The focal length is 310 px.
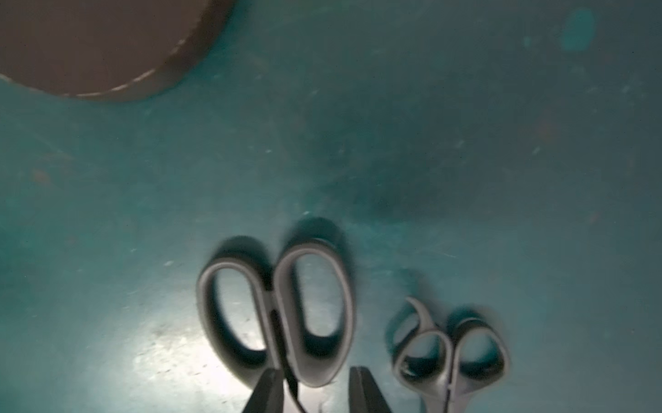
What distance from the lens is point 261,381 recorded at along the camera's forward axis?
8.6 cm

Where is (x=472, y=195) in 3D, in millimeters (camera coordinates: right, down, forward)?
(63, -4, 147)

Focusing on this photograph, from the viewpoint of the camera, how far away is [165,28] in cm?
11.0

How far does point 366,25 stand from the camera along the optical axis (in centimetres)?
13.4

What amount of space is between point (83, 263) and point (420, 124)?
171 millimetres

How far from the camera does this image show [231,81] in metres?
0.13

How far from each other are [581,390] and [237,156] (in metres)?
0.20

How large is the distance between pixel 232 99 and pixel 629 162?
176mm

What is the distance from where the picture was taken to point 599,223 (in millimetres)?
152

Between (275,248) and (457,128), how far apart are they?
0.313 ft

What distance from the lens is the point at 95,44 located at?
109mm

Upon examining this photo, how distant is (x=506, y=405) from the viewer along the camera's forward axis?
16.2 centimetres

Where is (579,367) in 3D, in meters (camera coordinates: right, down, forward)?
(0.120, 0.074, 0.161)

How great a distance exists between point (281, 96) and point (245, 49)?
0.078 ft

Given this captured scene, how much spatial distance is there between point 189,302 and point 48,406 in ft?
0.33

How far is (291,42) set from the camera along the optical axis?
0.13 m

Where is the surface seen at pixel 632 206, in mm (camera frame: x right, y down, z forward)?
(133, 0, 152)

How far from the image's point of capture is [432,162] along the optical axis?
143 millimetres
